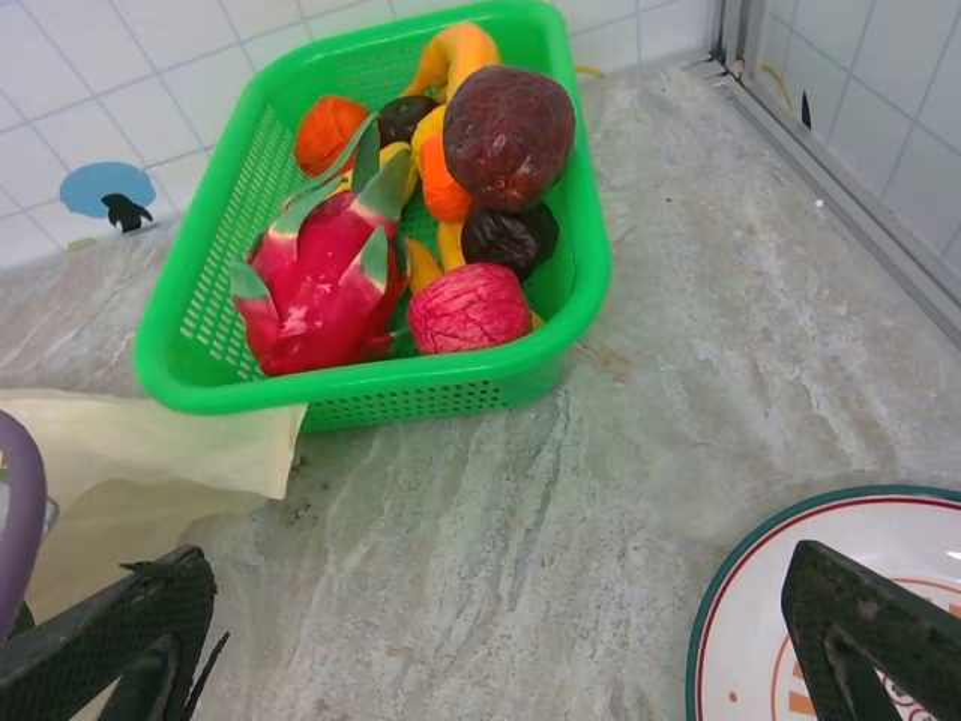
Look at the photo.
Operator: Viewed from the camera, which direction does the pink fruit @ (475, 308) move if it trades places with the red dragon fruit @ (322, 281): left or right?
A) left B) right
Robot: A
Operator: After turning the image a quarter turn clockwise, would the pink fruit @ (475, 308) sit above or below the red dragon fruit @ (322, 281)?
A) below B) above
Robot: A
